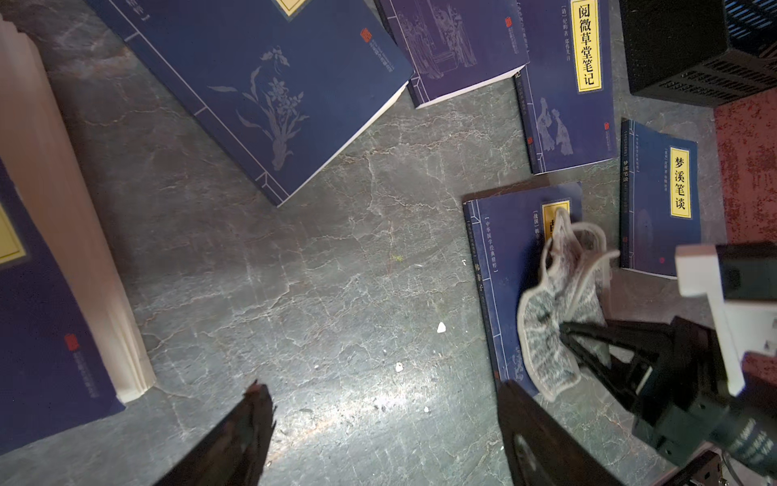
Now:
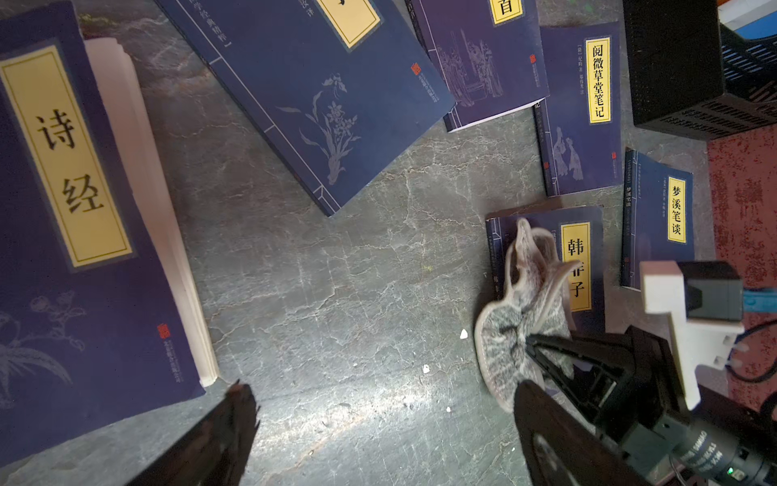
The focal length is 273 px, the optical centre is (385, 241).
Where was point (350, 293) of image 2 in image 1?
[308, 289]
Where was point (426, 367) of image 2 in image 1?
[399, 365]
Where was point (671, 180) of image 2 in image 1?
[673, 150]
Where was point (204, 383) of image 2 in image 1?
[125, 397]
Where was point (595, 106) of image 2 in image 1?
[583, 73]
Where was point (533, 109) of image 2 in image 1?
[513, 80]
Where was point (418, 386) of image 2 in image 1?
[390, 386]
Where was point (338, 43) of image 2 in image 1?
[275, 11]
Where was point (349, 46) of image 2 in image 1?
[288, 14]
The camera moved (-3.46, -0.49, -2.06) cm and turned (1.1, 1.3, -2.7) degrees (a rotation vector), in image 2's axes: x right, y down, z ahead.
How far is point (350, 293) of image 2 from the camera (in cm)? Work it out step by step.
In image 1: (308, 289)
Lens distortion: small
With the camera's turn undone = (308, 289) rotated by (-1.1, -1.3, 2.7) degrees = (299, 291)
Parallax in x = 299 - 350 = -51 px
Pixels from centre = 299 - 385 = -86 px
Depth = (focal length × move right - pixels from centre × move ahead) / parallax = (273 × (-3.46) - (-86) × (-2.06)) / (-51) = (-944.58 - 177.16) / (-51) = -1121.74 / (-51) = 22.0 cm
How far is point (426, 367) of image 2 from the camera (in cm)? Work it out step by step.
In image 1: (399, 365)
Lens distortion: small
With the camera's turn undone = (399, 365) rotated by (-1.1, -1.3, 2.7) degrees = (387, 372)
Parallax in x = 387 - 426 = -39 px
Pixels from centre = 387 - 385 = 2 px
Depth = (focal length × move right - pixels from centre × move ahead) / parallax = (273 × (-3.46) - 2 × (-2.06)) / (-39) = (-944.58 - (-4.12)) / (-39) = -940.46 / (-39) = 24.1 cm
